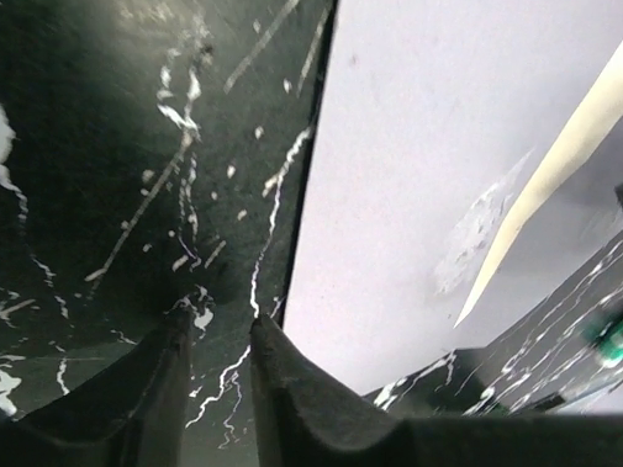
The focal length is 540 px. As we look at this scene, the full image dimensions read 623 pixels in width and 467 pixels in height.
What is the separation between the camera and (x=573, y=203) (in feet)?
0.772

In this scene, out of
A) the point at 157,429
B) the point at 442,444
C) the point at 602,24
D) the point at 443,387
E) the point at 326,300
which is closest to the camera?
the point at 442,444

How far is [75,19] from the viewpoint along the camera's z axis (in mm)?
78

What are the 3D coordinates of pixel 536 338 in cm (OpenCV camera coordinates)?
(14.6, 7.0, 37.5)

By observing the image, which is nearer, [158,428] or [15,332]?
[158,428]

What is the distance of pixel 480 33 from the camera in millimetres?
130

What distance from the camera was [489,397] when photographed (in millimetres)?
437

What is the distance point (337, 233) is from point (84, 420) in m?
0.099

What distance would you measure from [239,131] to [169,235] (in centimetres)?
2.9

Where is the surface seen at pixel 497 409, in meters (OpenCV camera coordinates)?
(0.162, 0.156, 0.493)

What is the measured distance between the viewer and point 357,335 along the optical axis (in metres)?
0.212

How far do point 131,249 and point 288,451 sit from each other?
0.064 meters

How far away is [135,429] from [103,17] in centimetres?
6.2

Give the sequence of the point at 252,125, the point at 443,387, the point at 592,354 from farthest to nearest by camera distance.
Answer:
the point at 592,354 → the point at 443,387 → the point at 252,125

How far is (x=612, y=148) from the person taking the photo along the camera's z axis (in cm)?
21.5

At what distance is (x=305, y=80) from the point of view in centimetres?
11.2

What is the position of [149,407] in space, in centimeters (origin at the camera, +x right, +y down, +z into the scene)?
(-2.5, 2.7, 8.0)

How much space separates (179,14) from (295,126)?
3.9 cm

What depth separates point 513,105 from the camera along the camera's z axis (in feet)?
0.516

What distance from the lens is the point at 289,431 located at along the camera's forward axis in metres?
0.074

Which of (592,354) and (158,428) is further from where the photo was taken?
(592,354)

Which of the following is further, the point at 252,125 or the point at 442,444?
the point at 252,125

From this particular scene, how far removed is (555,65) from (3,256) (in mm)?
146
